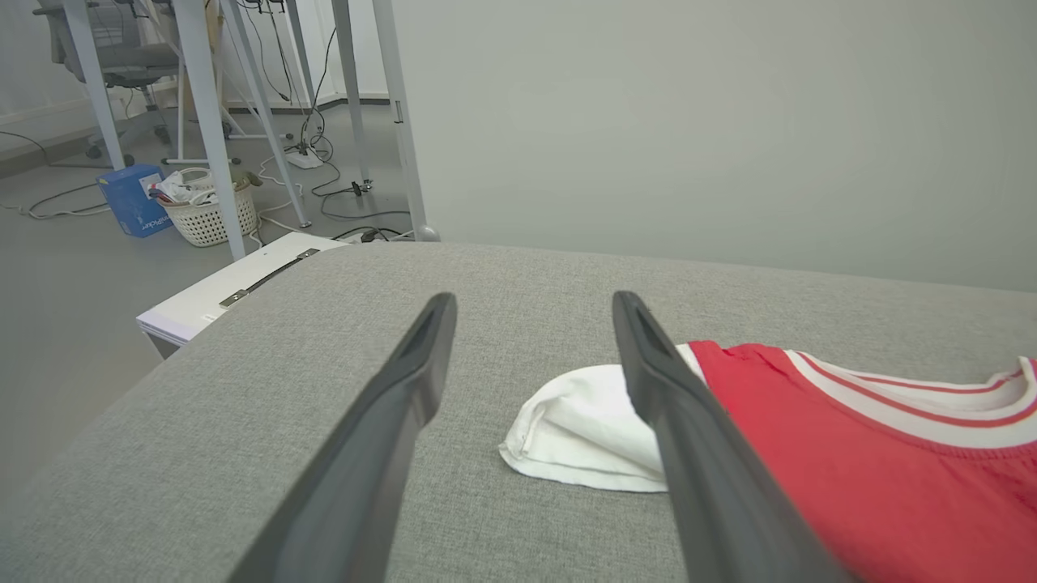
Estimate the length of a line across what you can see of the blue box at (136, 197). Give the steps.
Physical size ~ 20.3 cm
Endpoints: (126, 168), (150, 233)
Size in pixels = sqrt((150 - 126)**2 + (233 - 168)**2) = 69 px
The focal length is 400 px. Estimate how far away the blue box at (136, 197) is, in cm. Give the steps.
Distance from the camera = focal length * physical size / size in pixels = 400 * 20.3 / 69 = 117.7 cm
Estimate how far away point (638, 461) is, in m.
0.194
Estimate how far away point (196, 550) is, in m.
0.172
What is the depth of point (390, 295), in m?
0.332
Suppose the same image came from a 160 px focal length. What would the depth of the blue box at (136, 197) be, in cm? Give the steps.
Distance from the camera = focal length * physical size / size in pixels = 160 * 20.3 / 69 = 47.1 cm
